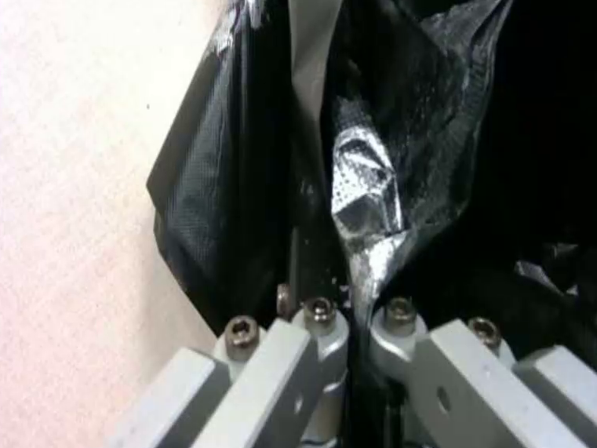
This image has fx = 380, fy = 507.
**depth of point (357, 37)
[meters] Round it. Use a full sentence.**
The camera sees point (357, 37) at a depth of 0.12 m.

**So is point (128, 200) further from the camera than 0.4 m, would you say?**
No

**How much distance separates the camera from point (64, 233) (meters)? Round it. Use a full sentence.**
The distance between the lens and point (64, 233) is 0.17 m.

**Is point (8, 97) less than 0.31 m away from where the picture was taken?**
Yes

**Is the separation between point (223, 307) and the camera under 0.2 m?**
Yes

